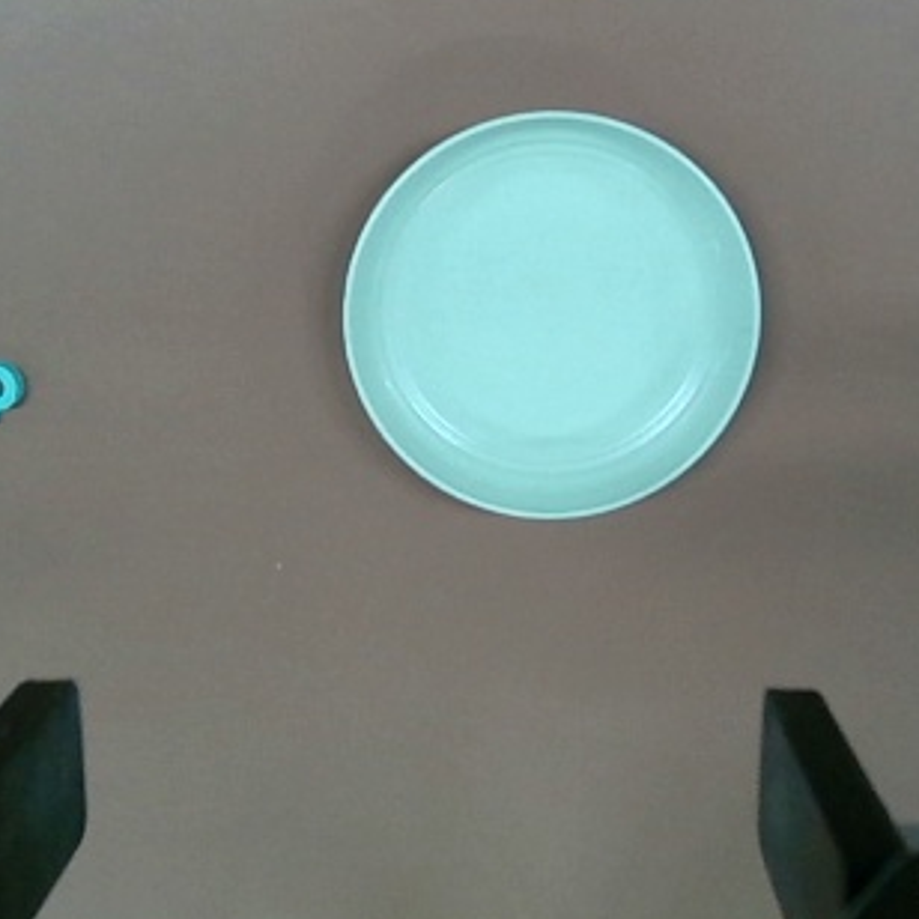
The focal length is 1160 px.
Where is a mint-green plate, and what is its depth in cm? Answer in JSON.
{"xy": [550, 302], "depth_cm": 56.8}
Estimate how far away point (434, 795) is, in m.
0.623
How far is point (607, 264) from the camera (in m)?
0.565
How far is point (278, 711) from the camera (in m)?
0.613
